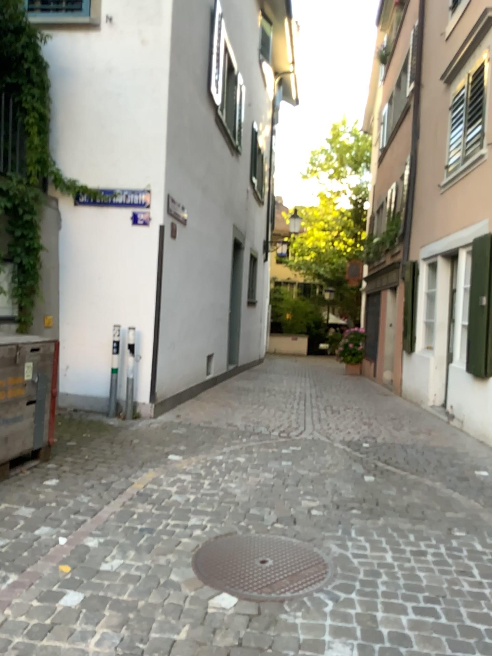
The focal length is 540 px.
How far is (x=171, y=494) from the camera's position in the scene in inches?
142

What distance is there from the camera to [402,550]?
2.91 metres

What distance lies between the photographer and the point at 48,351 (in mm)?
4027

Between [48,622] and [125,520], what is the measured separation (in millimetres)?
1037

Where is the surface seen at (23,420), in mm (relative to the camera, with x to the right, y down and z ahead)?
(-1587, 711, 3865)

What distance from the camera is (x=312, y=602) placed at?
7.74ft

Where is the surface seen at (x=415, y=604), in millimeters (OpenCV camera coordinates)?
(742, 1238, 2357)

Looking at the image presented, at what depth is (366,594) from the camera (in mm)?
2439

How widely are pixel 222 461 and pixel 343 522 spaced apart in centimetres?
144

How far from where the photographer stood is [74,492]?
3553 mm

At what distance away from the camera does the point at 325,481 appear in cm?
407

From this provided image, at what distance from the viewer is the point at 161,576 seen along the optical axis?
2.51 metres

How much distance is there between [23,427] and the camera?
3.87 metres

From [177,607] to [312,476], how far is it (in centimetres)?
208

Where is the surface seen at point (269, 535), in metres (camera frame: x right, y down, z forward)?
(0.14, 1.21, 3.05)
